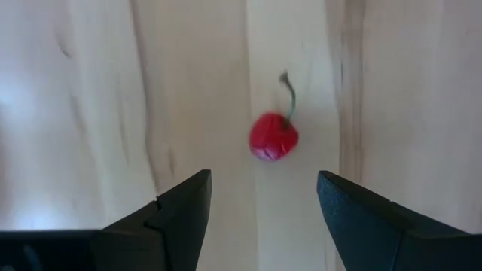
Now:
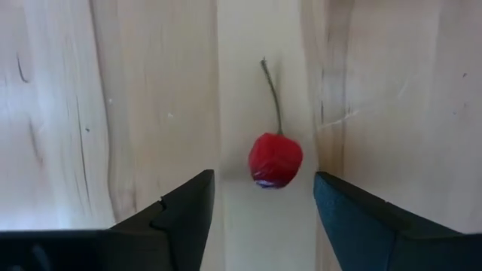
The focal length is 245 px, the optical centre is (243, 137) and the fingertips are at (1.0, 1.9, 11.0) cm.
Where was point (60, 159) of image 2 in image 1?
[100, 127]
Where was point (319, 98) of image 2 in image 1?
[339, 61]
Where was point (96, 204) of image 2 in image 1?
[135, 165]
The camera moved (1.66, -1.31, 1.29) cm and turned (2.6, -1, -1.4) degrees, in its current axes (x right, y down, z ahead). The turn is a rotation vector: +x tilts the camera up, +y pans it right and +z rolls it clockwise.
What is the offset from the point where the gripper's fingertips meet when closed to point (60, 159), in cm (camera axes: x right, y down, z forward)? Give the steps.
In image 1: (100, 127)
Lens distortion: small
Without the rotation = (100, 127) rotated by (-2.6, 1, 1.4) degrees = (106, 135)
Shift in x = 106 - 60 = 46 px
Pixels from centre = 106 - 243 = -137 px
Depth = (focal length * move right - pixels from centre * move ahead) / shift = (245 * 1.66 - (-137) * 1.29) / 46 = (406.7 - (-176.73)) / 46 = 583.43 / 46 = 12.7 cm
Right of the camera = (x - centre x) * depth / focal length = (60 - 243) * 12.7 / 245 = -9.5 cm
Down from the camera = (y - centre y) * depth / focal length = (159 - 137) * 12.7 / 245 = 1.1 cm
From the fingertips = (right, down, depth) - fingertips = (-9.5, 1.1, 12.7) - (1.0, 1.9, 11.0) = (-10.5, -0.8, 1.7) cm
Would the fingertips close on that exact spot? no
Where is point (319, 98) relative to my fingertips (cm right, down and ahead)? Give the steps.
In image 1: (339, 61)
Lens distortion: small
Without the rotation = (339, 61) rotated by (-2.6, 1, 1.4) degrees = (344, 75)
Shift in x = 344 - 319 = 25 px
Pixels from centre = 344 - 243 = 101 px
Depth = (focal length * move right - pixels from centre * move ahead) / shift = (245 * 1.66 - 101 * 1.29) / 25 = (406.7 - 130.29) / 25 = 276.41 / 25 = 11.1 cm
Right of the camera = (x - centre x) * depth / focal length = (319 - 243) * 11.1 / 245 = 3.4 cm
Down from the camera = (y - centre y) * depth / focal length = (98 - 137) * 11.1 / 245 = -1.8 cm
From the fingertips = (right, down, depth) - fingertips = (3.4, -1.8, 11.1) - (1.0, 1.9, 11.0) = (2.4, -3.7, 0.1) cm
Would the fingertips close on that exact spot? no
